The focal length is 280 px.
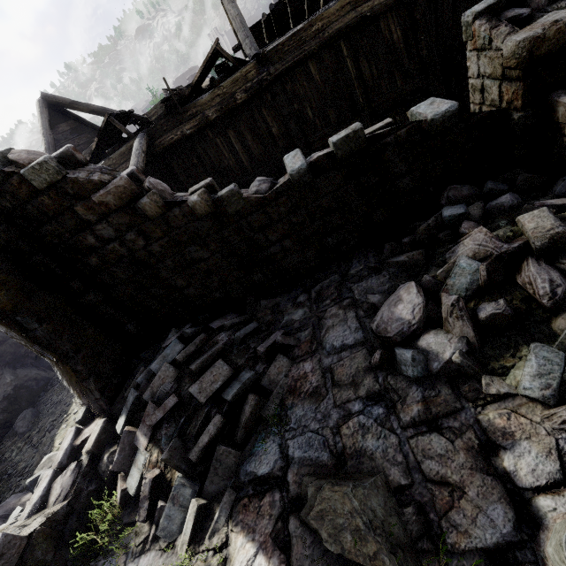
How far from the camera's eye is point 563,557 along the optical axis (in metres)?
1.88

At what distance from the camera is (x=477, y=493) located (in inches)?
111

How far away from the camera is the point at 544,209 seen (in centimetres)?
374

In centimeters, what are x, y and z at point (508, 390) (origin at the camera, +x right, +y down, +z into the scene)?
(259, 123, 324)

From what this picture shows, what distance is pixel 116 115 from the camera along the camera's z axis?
10172 mm

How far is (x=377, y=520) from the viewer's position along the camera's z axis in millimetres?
2908

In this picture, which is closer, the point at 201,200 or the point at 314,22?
the point at 201,200

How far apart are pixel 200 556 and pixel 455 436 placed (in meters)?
3.51

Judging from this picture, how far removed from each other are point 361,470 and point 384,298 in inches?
103

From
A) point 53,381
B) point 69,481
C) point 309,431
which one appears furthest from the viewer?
point 53,381

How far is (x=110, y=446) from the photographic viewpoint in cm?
521

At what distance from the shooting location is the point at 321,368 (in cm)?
469

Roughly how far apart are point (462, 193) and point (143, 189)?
5746mm

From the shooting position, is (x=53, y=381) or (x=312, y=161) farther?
(x=53, y=381)

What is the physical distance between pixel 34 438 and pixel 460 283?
11.2 metres

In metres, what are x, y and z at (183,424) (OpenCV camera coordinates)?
(-1.63, 2.31, 4.64)

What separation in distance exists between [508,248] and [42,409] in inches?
501

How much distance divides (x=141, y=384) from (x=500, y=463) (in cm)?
540

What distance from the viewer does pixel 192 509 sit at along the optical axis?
3.87 metres

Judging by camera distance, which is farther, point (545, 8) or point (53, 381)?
point (53, 381)

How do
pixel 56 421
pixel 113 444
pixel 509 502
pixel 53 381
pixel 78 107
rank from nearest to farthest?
pixel 509 502, pixel 113 444, pixel 56 421, pixel 53 381, pixel 78 107

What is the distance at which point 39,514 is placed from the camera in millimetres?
4379

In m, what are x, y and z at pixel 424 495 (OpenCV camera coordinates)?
(1.50, 2.27, 3.02)
